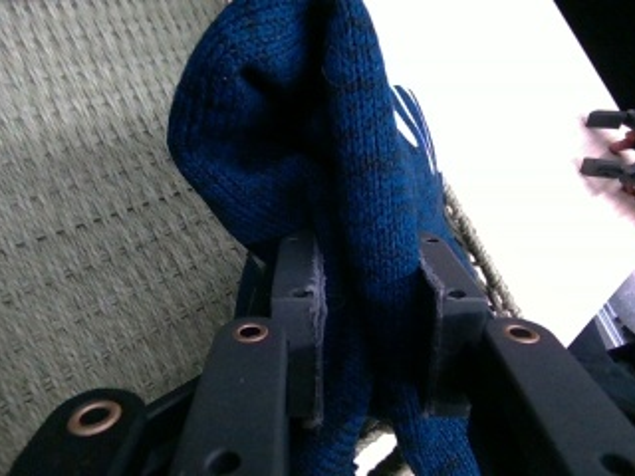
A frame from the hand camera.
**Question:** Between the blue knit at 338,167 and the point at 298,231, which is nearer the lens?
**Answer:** the blue knit at 338,167

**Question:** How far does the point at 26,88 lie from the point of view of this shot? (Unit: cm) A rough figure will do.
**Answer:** 27 cm

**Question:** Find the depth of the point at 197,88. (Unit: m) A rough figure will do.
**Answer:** 0.09 m

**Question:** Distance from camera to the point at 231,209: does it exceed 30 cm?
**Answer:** no

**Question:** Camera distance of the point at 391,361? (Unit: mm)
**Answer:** 91 mm

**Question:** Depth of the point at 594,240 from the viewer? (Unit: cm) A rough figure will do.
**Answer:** 50 cm

